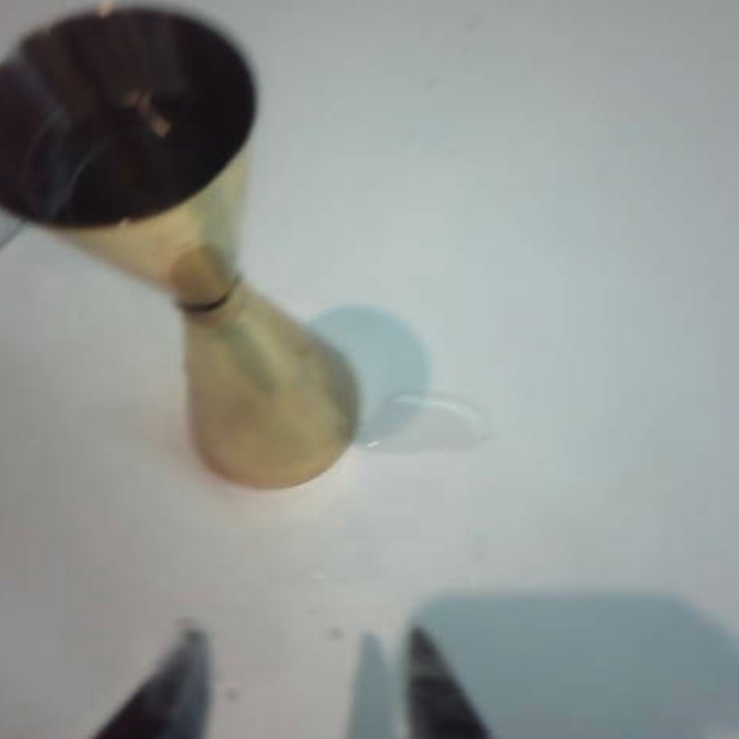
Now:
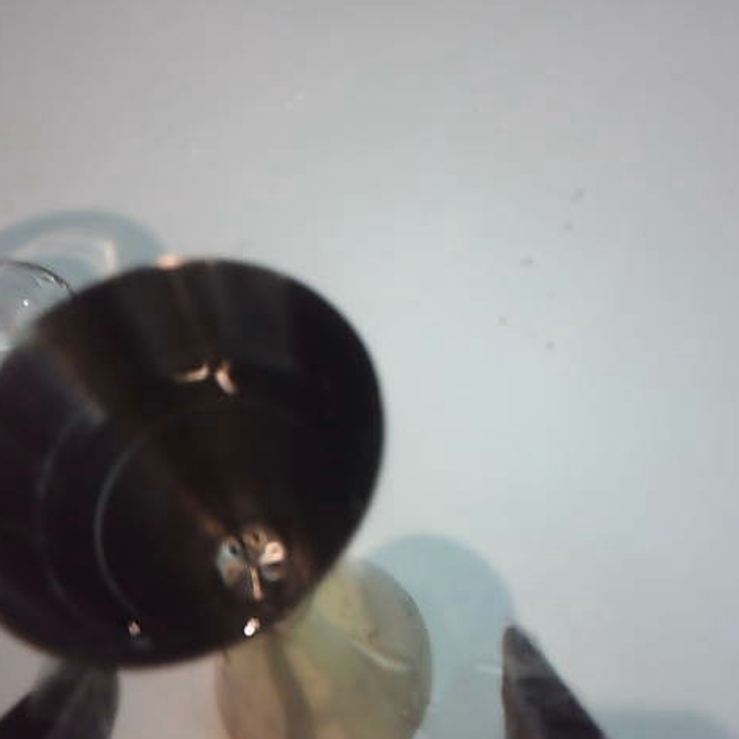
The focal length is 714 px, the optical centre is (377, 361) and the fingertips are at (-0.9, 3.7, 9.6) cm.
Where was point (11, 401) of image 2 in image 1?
[1, 99]
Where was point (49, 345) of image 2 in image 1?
[28, 62]
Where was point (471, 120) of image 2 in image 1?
out of view
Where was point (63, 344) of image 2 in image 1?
[38, 62]
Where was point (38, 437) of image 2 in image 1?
[21, 136]
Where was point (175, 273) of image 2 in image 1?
[110, 21]
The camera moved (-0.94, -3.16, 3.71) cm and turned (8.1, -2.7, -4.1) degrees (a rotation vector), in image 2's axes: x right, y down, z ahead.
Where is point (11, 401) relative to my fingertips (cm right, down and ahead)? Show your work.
Same point in image 1: (1, 99)
Lens distortion: small
With the camera's turn undone = (1, 99) rotated by (-8.1, 2.7, 4.1) degrees = (72, 190)
Disparity in y = 190 - 401 = -211 px
Pixels from centre = 190 - 361 = -171 px
Depth = (focal length * move down - pixels from centre * move ahead) / disparity = (714 * (-3.16) - (-171) * 3.71) / (-211) = (-2256.24 - (-634.41)) / (-211) = -1621.83 / (-211) = 7.7 cm
Right of the camera = (x - centre x) * depth / focal length = (11 - 377) * 7.7 / 714 = -3.9 cm
Down from the camera = (y - centre y) * depth / focal length = (401 - 361) * 7.7 / 714 = 0.4 cm
From the fingertips = (right, down, depth) - fingertips = (-3.9, 0.4, 7.7) - (-0.9, 3.7, 9.6) = (-3.0, -3.3, -1.9) cm
Would closing now pinch that exact spot? no
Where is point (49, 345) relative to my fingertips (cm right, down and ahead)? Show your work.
Same point in image 1: (28, 62)
Lens distortion: small
With the camera's turn undone = (28, 62) rotated by (-8.1, 2.7, 4.1) degrees = (101, 158)
Disparity in y = 158 - 345 = -187 px
Pixels from centre = 158 - 361 = -203 px
Depth = (focal length * move down - pixels from centre * move ahead) / disparity = (714 * (-3.16) - (-203) * 3.71) / (-187) = (-2256.24 - (-753.13)) / (-187) = -1503.11 / (-187) = 8.0 cm
Right of the camera = (x - centre x) * depth / focal length = (49 - 377) * 8.0 / 714 = -3.7 cm
Down from the camera = (y - centre y) * depth / focal length = (345 - 361) * 8.0 / 714 = -0.2 cm
From the fingertips = (right, down, depth) - fingertips = (-3.7, -0.2, 8.0) - (-0.9, 3.7, 9.6) = (-2.8, -3.9, -1.6) cm
Would closing now pinch that exact spot? no
